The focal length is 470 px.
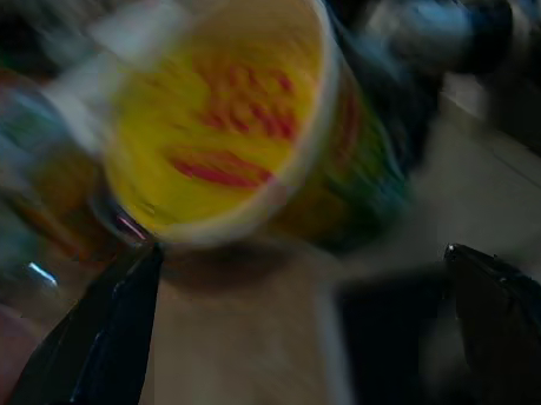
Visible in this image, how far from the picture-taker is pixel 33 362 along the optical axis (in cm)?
7.3

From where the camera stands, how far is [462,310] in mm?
103

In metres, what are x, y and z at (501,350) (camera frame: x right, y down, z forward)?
(0.042, 0.027, 0.083)

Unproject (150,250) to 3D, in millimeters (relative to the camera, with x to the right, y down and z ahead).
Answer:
(-26, 10, 100)

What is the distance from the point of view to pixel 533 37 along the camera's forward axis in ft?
1.14

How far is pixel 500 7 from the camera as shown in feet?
1.11

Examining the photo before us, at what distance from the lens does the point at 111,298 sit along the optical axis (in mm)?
80

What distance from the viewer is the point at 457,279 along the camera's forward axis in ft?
0.34

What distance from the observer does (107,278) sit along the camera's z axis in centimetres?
8.8

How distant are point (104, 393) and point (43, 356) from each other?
12 millimetres

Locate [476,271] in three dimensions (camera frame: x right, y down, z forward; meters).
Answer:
(0.042, 0.014, 0.096)

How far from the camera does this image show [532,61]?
0.35 metres

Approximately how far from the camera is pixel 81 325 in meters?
0.07
